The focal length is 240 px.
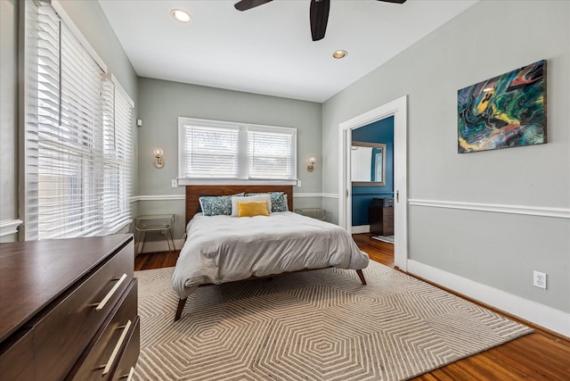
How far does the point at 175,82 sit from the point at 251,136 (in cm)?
143

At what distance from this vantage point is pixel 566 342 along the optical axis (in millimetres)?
1610

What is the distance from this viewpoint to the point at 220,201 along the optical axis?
3.67m

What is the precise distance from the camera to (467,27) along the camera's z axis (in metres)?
2.27

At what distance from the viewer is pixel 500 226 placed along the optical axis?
2.05m

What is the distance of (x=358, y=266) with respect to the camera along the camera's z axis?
2.39 m

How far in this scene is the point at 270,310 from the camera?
2006mm

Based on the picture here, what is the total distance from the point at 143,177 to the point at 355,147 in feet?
13.1

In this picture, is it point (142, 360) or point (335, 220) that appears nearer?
point (142, 360)

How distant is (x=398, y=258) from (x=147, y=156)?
384cm

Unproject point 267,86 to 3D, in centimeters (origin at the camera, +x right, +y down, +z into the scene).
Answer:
(-29, -171, 404)

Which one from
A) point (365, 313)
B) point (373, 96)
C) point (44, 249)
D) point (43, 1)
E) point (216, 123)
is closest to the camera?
point (44, 249)

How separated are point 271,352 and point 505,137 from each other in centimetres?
239

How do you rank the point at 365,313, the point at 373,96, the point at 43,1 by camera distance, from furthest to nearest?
the point at 373,96 → the point at 365,313 → the point at 43,1

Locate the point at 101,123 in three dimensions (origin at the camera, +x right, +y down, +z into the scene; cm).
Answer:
(-173, -63, 230)

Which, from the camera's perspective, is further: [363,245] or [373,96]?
[363,245]

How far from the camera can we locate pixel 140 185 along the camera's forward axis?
3707 millimetres

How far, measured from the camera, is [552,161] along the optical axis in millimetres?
1741

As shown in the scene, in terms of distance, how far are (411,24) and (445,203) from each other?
72.6 inches

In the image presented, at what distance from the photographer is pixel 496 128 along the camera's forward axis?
6.64ft

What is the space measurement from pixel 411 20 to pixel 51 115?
307cm

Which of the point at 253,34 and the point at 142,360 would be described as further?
the point at 253,34

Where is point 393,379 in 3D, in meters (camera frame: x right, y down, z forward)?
(0.58, 1.01, 1.31)
